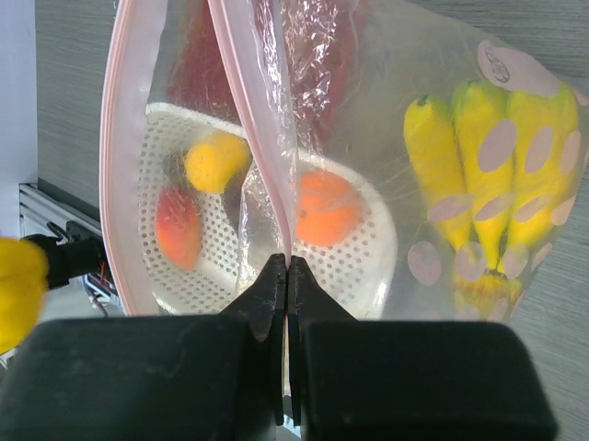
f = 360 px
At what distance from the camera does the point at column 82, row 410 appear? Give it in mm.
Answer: 30 mm
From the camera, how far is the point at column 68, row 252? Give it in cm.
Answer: 59.5 cm
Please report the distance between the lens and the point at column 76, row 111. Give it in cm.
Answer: 63.4 cm
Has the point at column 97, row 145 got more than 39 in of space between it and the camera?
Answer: no
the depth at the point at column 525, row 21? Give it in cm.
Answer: 28.5 cm
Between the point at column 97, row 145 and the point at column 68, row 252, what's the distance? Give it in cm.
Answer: 18.7 cm
